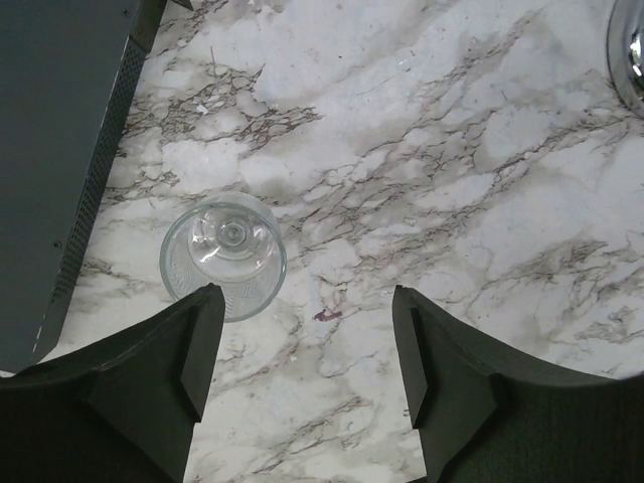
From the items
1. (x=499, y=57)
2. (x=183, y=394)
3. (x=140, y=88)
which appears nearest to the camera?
(x=183, y=394)

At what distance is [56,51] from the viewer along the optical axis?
0.777 ft

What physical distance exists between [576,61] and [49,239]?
17.27 inches

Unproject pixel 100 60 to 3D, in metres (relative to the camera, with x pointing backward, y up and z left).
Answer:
(-0.241, 0.115, 0.139)

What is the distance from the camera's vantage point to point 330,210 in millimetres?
333

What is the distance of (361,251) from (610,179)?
0.822 ft

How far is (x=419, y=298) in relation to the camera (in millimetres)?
124

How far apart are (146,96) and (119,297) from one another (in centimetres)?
16.0

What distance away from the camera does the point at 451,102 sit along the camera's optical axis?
1.081ft

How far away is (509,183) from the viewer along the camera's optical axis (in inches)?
13.98

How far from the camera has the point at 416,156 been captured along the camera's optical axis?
0.335 meters

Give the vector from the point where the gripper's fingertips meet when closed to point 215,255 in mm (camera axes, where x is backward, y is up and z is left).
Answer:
(-147, 12, 75)

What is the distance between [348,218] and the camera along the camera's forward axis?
33.7 cm

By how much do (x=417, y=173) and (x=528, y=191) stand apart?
111mm

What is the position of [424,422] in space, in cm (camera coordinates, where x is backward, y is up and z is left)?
(-10.9, -4.9, -2.8)

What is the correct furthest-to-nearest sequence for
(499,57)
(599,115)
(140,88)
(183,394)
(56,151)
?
(599,115), (499,57), (140,88), (56,151), (183,394)

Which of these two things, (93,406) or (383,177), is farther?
(383,177)

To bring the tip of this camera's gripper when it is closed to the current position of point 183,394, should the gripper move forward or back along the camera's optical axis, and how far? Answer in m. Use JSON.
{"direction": "back", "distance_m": 0.042}

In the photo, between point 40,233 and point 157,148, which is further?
point 157,148

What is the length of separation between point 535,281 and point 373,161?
0.666 feet

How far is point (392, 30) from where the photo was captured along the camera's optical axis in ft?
1.014

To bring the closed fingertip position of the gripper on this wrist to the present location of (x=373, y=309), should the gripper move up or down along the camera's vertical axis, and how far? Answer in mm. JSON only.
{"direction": "down", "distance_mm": 39}

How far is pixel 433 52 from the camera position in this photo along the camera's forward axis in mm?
318

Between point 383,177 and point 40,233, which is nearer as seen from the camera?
point 40,233

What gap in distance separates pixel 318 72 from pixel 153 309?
0.234 metres

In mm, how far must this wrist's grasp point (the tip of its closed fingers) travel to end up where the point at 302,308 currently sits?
203

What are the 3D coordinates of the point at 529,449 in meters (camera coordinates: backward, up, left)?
(-0.058, -0.030, -0.030)
